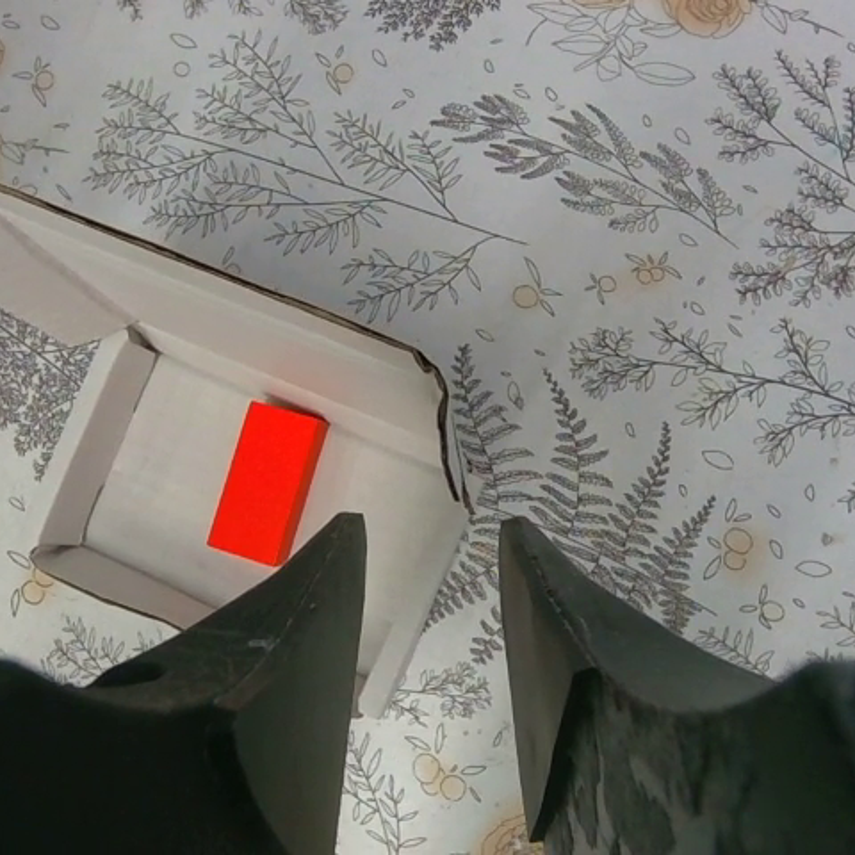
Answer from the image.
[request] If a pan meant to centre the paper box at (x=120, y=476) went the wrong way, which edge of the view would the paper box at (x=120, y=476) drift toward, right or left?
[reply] left
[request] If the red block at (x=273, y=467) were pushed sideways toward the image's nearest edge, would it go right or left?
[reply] left
